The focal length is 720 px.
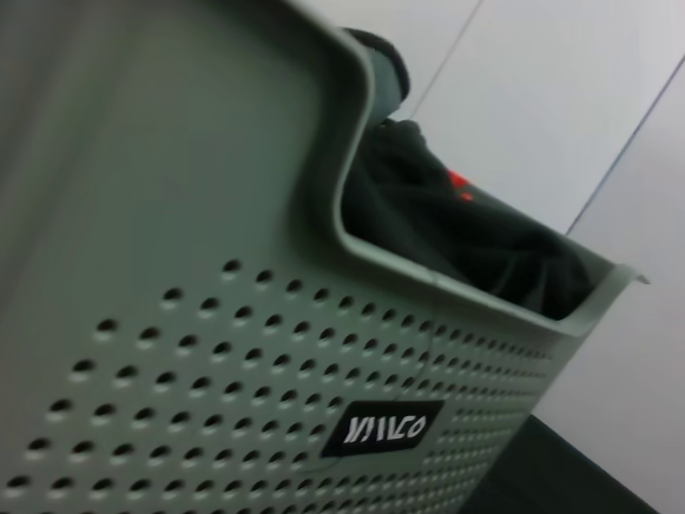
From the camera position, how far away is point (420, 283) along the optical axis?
19.2cm

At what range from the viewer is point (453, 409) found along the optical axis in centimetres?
26.9

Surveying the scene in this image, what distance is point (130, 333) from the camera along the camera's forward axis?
14.7 centimetres

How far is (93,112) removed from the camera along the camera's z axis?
0.394ft

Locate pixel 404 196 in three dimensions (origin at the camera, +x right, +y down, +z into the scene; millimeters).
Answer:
(29, -28, 335)

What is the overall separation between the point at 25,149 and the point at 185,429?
8.1cm

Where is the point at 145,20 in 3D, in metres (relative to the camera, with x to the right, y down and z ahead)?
(-0.032, -0.038, 0.117)

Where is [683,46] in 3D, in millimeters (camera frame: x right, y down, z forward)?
(393, -243, 850)

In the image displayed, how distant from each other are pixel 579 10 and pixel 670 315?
37.0 centimetres

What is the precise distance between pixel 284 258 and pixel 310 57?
0.047 m

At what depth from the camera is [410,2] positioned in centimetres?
52.9

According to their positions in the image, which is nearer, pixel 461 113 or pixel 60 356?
pixel 60 356

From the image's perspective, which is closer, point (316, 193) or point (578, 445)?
point (316, 193)

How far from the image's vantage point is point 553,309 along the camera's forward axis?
0.311m

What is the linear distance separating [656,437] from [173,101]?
2.712 feet

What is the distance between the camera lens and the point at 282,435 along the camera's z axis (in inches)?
7.81

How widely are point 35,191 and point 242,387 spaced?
0.250ft

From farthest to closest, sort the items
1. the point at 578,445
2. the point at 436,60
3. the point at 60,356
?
the point at 578,445, the point at 436,60, the point at 60,356

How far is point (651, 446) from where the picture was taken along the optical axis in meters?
0.822

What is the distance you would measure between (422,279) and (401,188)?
0.154 metres

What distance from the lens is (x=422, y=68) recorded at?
1.877ft

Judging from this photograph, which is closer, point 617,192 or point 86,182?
point 86,182

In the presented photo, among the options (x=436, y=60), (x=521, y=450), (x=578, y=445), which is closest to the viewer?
(x=436, y=60)
